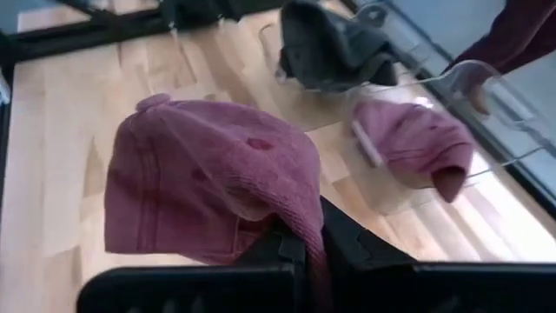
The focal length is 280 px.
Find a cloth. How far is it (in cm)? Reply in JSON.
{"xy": [418, 137], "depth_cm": 34.0}
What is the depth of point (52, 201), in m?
0.40
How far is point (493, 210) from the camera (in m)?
0.42
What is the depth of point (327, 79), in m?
0.43
